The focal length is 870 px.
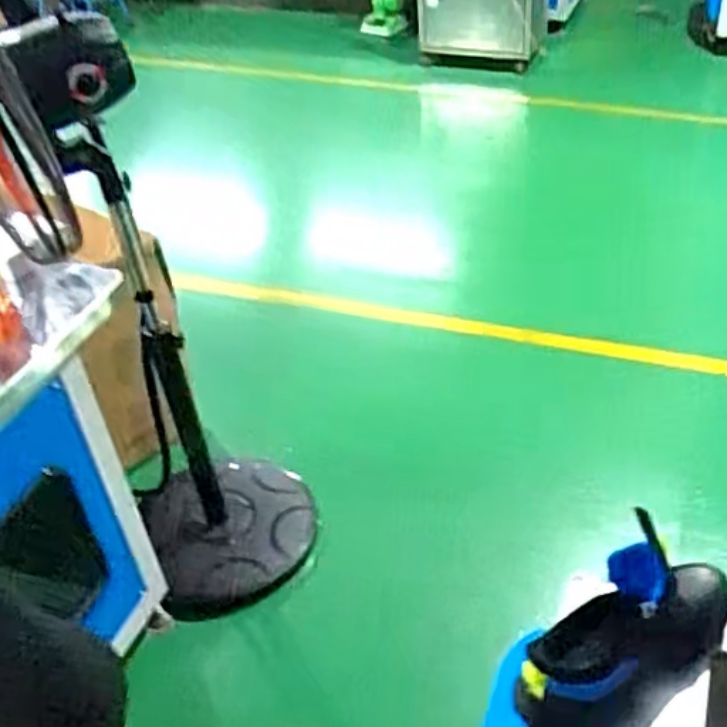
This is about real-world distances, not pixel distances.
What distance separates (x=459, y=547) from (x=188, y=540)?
2.054ft

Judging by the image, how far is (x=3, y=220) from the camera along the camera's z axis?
1.394 metres

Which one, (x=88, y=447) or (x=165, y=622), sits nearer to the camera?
(x=88, y=447)

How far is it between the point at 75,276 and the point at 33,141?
24.6 centimetres

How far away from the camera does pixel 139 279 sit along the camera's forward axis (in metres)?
1.583

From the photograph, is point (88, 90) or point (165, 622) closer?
point (88, 90)

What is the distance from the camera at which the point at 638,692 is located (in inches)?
32.04

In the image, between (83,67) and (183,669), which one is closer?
(83,67)

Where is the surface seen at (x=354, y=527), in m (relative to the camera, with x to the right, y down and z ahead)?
(-0.020, 0.416, 2.169)

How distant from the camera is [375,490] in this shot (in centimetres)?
225.3

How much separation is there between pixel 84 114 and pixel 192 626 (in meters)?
1.021

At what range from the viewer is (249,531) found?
1.970 meters

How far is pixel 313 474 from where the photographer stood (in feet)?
7.514

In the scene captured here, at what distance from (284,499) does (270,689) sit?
46.5 centimetres

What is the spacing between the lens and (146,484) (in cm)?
205.0

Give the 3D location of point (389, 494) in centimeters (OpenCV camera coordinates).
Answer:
(7.2, 34.8, 226.0)

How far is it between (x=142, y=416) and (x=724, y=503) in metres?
1.426

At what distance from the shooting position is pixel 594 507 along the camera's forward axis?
213.9 centimetres

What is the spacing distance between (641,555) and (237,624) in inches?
47.49

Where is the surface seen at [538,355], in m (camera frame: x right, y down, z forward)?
(0.513, -0.020, 2.489)

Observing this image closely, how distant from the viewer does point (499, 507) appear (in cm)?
218.4
